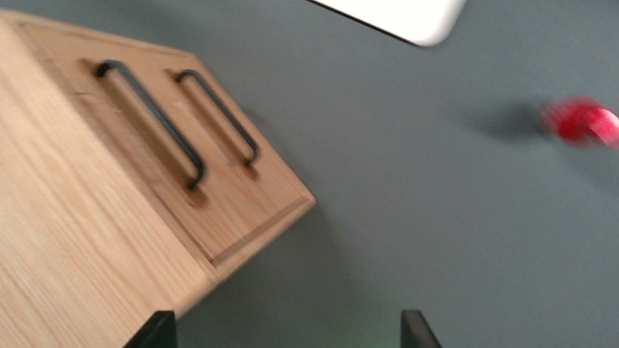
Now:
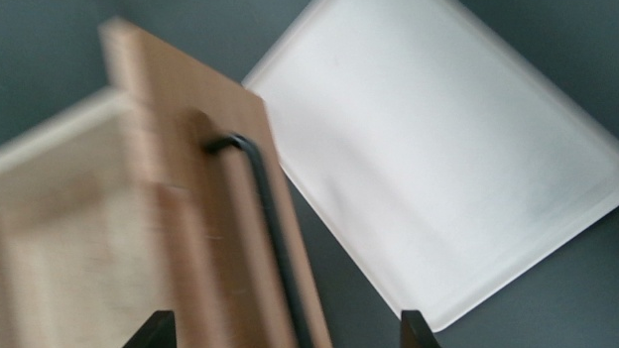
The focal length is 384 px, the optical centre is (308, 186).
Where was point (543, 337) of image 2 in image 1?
[524, 5]
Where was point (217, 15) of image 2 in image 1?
out of view
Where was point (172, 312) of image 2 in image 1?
on the gripper
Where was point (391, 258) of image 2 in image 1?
[396, 9]
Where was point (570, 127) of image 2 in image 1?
out of view
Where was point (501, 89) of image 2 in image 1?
out of view
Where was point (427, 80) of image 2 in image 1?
out of view
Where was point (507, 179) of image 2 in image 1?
out of view
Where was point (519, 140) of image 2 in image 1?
out of view
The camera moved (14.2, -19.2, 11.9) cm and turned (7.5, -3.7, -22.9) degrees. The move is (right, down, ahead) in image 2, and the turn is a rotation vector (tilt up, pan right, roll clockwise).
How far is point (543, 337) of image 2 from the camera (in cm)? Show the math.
Same point in image 1: (524, 5)
Lens distortion: small
With the camera's turn undone = (524, 5) rotated by (-7.5, 3.7, 22.9) degrees = (593, 157)
Parallax in y = 157 - 337 = -180 px
Pixels from centre = 157 - 186 = -29 px
Depth = (focal length * move down - pixels from centre * move ahead) / parallax = (384 * (-19.2) - (-29) * 11.9) / (-180) = (-7372.8 - (-345.1)) / (-180) = -7027.7 / (-180) = 39.0 cm
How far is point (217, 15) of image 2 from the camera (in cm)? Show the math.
Same point in image 1: out of view, so can't triangulate
Depth by eye ~ 55.4 cm
